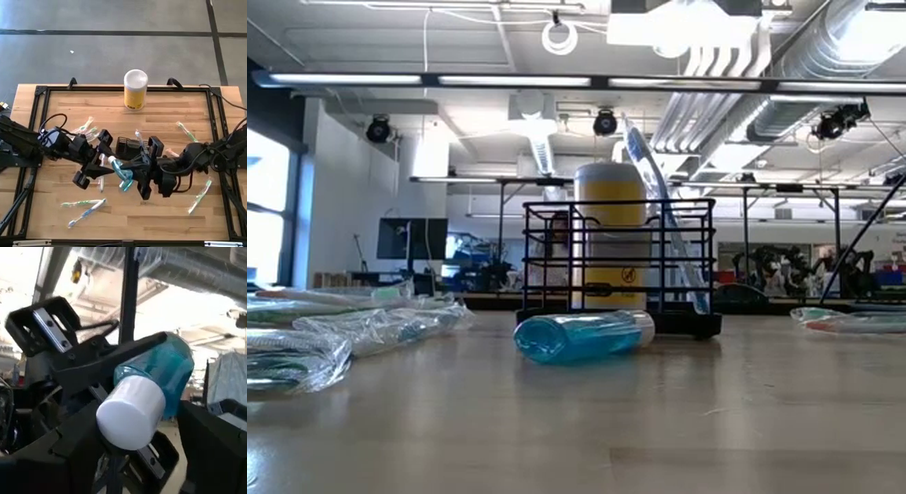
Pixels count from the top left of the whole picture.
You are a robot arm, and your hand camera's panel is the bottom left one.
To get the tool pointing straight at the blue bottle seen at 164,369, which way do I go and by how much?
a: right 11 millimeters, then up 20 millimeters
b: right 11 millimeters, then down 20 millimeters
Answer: a: right 11 millimeters, then up 20 millimeters
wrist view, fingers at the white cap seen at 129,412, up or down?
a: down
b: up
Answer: b: up
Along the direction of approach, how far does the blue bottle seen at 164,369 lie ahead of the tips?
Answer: 8 millimeters
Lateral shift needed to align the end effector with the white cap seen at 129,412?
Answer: left 6 millimeters
